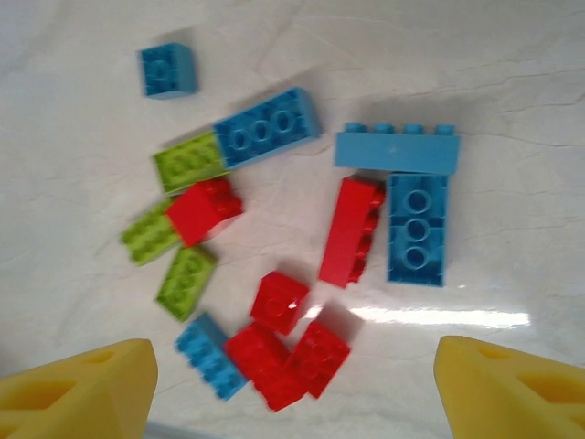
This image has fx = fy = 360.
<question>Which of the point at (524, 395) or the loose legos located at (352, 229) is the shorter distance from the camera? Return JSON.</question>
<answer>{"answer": "point at (524, 395)"}</answer>
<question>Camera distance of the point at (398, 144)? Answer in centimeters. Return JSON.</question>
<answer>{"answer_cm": 18.6}</answer>
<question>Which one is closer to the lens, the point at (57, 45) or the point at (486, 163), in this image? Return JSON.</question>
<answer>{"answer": "point at (486, 163)"}</answer>
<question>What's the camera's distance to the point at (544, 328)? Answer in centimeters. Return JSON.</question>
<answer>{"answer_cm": 20.3}</answer>
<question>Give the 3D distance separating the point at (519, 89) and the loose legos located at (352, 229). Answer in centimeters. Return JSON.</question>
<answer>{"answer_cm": 11.4}</answer>
